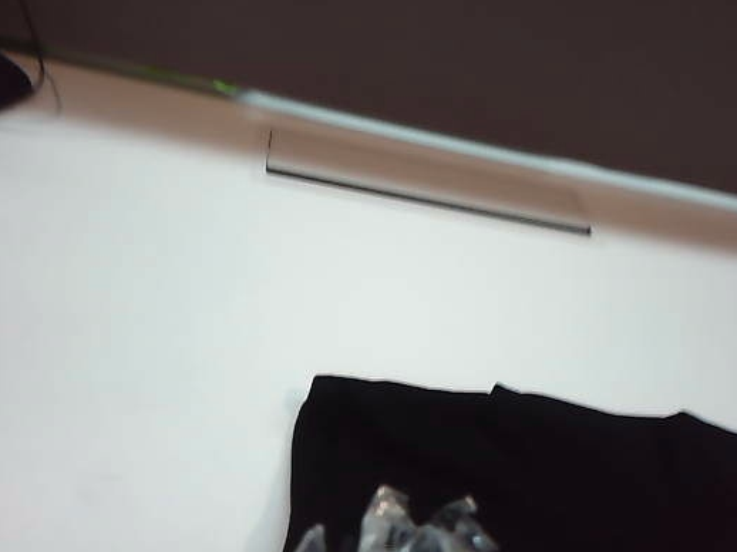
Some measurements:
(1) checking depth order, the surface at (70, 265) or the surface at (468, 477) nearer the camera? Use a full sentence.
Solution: In this photo, of the surface at (70, 265) and the surface at (468, 477), the one closer to the camera is the surface at (468, 477).
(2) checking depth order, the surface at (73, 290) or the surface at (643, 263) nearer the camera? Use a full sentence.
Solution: In this photo, of the surface at (73, 290) and the surface at (643, 263), the one closer to the camera is the surface at (73, 290).
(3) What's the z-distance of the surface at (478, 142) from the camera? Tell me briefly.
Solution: The surface at (478, 142) is at a depth of 818 millimeters.
